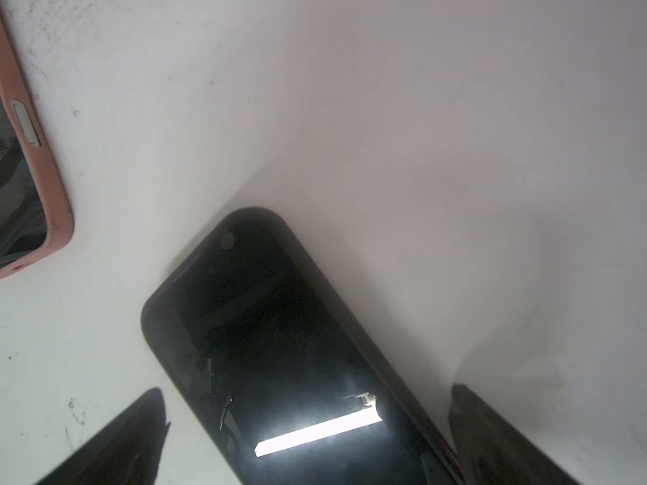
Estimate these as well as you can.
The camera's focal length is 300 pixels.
Input: camera to the spot at pixel (617, 61) distance pls
Roughly is fine.
Output: 8cm
Input: Camera-to-spot at pixel (126, 370) range? Roughly is fine.
Output: 13cm
Input: So which is further, the spot at pixel (587, 406) or the spot at pixel (272, 469)?
Output: the spot at pixel (272, 469)
Input: how about the spot at pixel (380, 483), is it farther than 20cm from the camera
Yes or no?
Output: no
Input: Given 7.1cm, is the spot at pixel (191, 195) nearer the camera than that? Yes or no?
Output: no
Input: Work out how far the spot at pixel (188, 167) is from the camera's viewpoint. Roughly is fine.
Output: 11cm
Input: In three-dimensional space, how far apart are the spot at pixel (188, 167) and the spot at pixel (272, 469)? Roughly is fine.
Output: 11cm
Input: distance between the spot at pixel (587, 406) and the spot at pixel (380, 483)? Roughly is fine.
Output: 7cm
